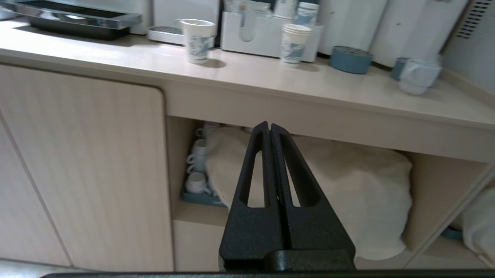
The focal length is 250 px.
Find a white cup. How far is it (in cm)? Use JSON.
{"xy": [196, 185], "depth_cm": 85.7}
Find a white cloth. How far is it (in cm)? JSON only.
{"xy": [360, 172], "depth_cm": 80.2}
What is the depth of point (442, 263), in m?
0.84
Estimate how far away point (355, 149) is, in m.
0.88
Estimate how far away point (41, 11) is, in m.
0.62
